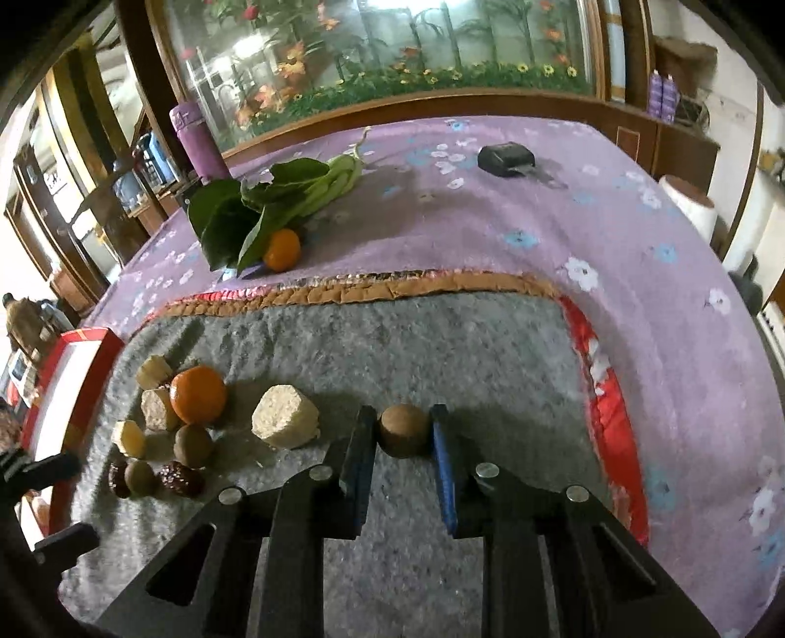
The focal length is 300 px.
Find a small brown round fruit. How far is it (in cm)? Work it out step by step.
Pixel: (404, 437)
Endpoints: (404, 403), (404, 458)
Apparent span = 458 - 403 = 55 px
Real span: about 2.1 cm
Depth = focal length * real span / apparent span = 300 * 2.1 / 55 = 11.5 cm
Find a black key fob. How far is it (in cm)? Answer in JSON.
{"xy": [506, 158], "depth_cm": 24.7}
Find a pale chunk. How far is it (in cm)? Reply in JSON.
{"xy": [285, 423], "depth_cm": 11.8}
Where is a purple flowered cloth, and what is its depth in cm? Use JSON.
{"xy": [614, 236], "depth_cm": 17.8}
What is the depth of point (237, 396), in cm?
15.3
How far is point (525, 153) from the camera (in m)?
0.248
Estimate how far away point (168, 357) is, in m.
0.180
